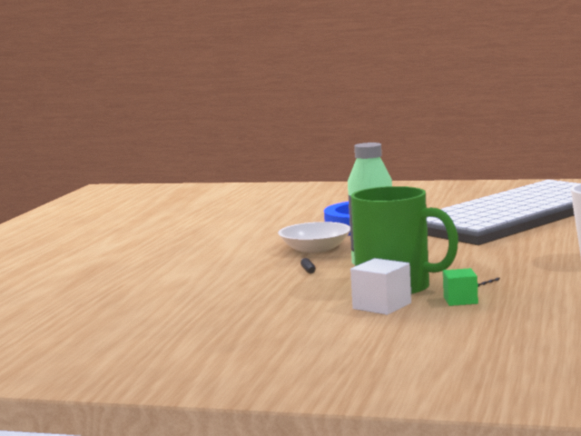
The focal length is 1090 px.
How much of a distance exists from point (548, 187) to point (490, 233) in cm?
24.3

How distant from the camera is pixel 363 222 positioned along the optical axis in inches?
43.66

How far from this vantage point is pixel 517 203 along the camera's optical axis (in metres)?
1.413

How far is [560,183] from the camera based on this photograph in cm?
152.4

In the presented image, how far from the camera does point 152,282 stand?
1.226 metres

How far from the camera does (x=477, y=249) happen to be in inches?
50.05

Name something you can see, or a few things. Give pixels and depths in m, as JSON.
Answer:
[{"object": "cube", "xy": [460, 287], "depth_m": 1.064}, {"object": "bowl", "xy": [312, 232], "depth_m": 1.354}]

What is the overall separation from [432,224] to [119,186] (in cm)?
65.9

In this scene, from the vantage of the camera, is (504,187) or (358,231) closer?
(358,231)

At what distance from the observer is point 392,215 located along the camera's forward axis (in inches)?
43.09

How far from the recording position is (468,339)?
97.2cm

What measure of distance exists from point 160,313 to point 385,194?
0.883 feet

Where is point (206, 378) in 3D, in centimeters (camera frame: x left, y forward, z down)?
(7.1, 92.0, 13.5)

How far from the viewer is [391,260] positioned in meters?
1.105

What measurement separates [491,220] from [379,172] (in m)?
0.202

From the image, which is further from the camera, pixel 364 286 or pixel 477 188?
pixel 477 188

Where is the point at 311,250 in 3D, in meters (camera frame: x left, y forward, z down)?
(-0.025, 1.293, 0.038)

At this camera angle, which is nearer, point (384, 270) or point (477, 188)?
point (384, 270)
